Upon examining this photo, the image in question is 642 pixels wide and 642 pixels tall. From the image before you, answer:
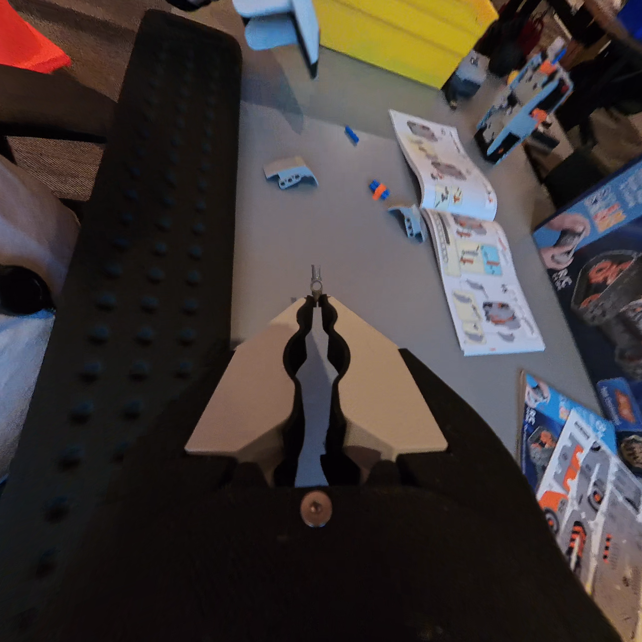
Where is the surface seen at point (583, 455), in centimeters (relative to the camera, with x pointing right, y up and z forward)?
(26.6, -13.6, 27.2)

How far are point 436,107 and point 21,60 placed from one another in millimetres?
1415

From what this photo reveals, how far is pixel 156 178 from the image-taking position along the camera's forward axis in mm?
211

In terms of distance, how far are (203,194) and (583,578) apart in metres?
0.449

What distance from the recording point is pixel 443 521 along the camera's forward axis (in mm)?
48

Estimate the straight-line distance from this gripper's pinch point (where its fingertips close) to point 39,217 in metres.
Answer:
0.210

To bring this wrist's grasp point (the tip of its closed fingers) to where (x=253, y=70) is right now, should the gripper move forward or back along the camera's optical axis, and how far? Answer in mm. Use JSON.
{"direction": "forward", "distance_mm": 177}

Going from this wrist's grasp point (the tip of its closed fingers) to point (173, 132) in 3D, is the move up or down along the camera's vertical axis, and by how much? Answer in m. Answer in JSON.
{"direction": "up", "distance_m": 0.150}

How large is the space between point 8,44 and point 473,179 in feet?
4.959

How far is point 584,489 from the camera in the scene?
259 millimetres

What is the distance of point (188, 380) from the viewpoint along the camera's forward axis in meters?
0.168

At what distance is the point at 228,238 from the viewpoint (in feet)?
0.720

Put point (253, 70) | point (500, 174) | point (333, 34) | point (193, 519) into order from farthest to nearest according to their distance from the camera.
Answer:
point (500, 174), point (333, 34), point (253, 70), point (193, 519)

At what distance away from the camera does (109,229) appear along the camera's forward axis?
185mm

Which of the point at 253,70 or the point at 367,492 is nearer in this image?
the point at 367,492

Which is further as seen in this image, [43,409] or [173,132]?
[173,132]

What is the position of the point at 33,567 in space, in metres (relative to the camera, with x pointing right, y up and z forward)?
(-0.128, -0.110, 0.120)

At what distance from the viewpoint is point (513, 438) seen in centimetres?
25.8

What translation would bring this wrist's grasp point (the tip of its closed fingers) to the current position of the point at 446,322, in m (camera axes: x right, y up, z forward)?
(0.133, -0.015, 0.130)

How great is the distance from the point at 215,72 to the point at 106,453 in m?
0.353

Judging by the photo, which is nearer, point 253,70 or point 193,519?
point 193,519

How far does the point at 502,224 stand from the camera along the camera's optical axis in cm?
38.3

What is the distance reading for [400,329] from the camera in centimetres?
26.1

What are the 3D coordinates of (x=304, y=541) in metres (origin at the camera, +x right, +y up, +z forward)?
(-0.003, -0.038, 0.046)

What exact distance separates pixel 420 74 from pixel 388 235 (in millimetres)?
353

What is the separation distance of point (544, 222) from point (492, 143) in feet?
0.479

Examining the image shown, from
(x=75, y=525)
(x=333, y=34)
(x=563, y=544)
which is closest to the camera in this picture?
(x=75, y=525)
